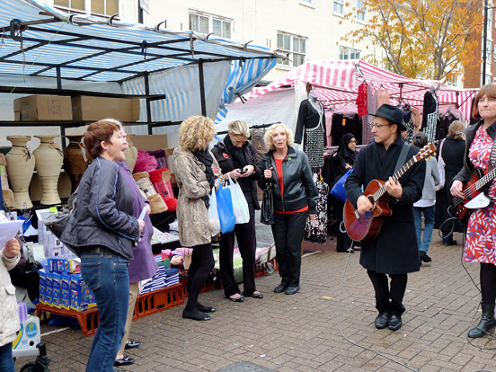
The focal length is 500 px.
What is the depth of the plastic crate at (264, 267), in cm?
659.4
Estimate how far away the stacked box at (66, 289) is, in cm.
460.9
